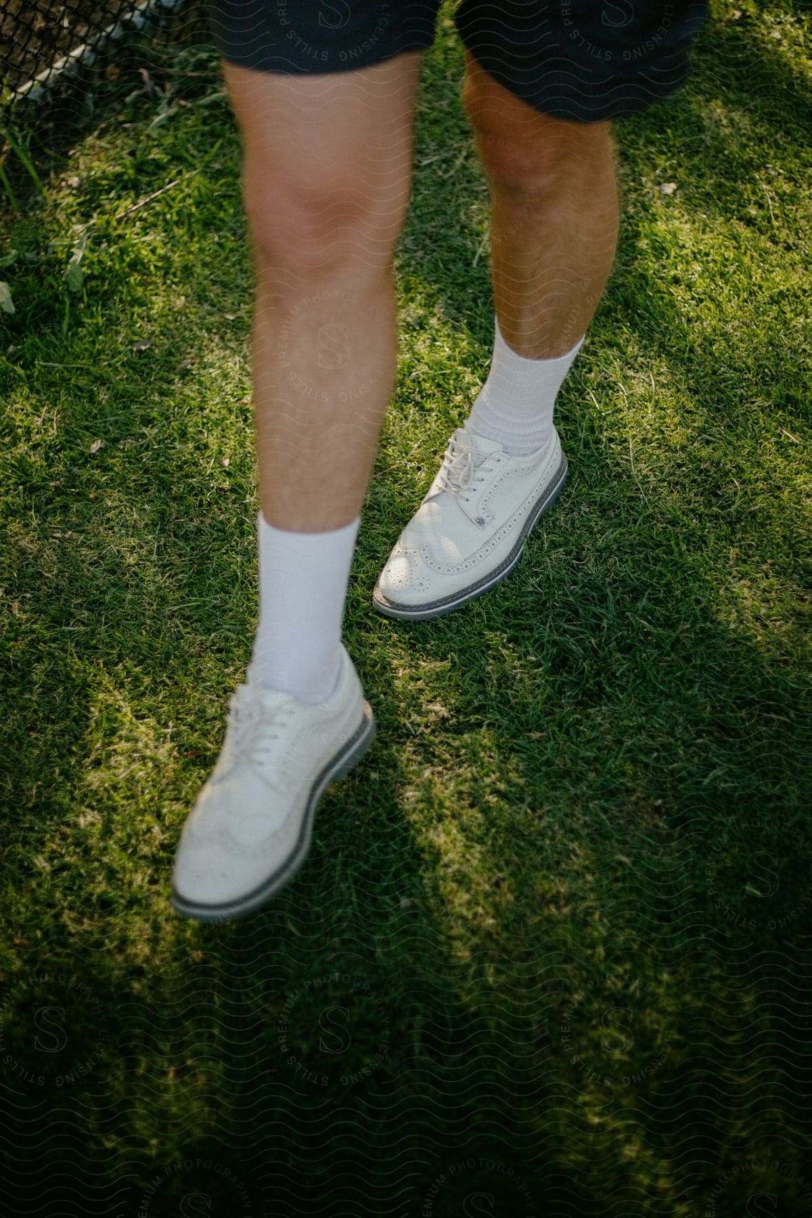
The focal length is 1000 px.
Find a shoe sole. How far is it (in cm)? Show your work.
Position in the image: (303, 840)
Endpoints: (218, 919), (374, 720)
Span in pixels = √((374 - 218)² + (919 - 720)²) = 253 px
Actual span ≈ 20.9 cm
Distance from the camera = focal length · actual span / span in pixels = 1000 · 20.9 / 253 = 82.6 cm
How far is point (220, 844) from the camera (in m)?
0.790
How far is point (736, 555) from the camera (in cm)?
103.4
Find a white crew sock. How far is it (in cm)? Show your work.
Position in the image: (301, 608)
Endpoints: (294, 693), (308, 535)
Span in pixels = √((308 - 294)² + (693 - 535)²) = 159 px
Actual span ≈ 12.6 cm
Distance from the camera = focal length · actual span / span in pixels = 1000 · 12.6 / 159 = 79.2 cm
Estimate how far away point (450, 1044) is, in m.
0.797
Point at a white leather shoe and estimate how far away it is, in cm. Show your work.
Position in the image: (266, 796)
Endpoints: (191, 915), (350, 659)
Span in pixels = √((350 - 191)² + (915 - 659)²) = 301 px
Actual span ≈ 24.2 cm
Distance from the camera = focal length · actual span / span in pixels = 1000 · 24.2 / 301 = 80.4 cm
